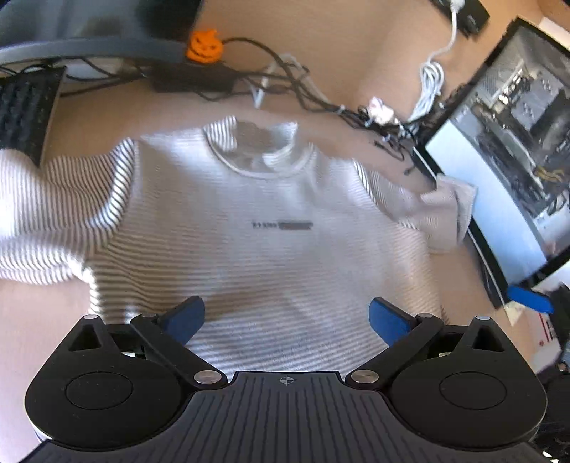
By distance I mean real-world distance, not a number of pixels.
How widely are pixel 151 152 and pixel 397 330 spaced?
200mm

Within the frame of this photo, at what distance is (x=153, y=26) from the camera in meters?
0.125

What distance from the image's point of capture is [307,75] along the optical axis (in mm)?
347

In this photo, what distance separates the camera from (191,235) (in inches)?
6.62

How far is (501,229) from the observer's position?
33.3cm

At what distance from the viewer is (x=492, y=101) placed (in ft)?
1.167

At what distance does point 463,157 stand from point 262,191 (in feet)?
1.296

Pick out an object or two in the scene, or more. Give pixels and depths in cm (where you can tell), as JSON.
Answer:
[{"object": "monitor", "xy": [506, 150]}, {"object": "tan desk", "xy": [356, 71], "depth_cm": 38.7}, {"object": "striped shirt", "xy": [257, 228], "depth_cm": 20.0}, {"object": "small orange pumpkin", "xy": [205, 46], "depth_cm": 26.2}, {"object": "keyboard", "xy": [25, 110]}]

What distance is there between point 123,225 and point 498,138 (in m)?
0.570

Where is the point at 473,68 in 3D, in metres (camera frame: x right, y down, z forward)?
(0.410, -0.366, 0.385)

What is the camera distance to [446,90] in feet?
1.381

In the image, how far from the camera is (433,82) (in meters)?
0.388

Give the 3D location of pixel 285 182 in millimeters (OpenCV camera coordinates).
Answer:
(-1, -49, 244)

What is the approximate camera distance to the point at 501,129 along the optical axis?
345 mm

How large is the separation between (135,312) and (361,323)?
0.156 m

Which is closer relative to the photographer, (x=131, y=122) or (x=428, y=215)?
(x=131, y=122)

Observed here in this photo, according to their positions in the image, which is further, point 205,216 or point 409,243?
point 409,243

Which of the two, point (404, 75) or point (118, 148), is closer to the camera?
point (118, 148)
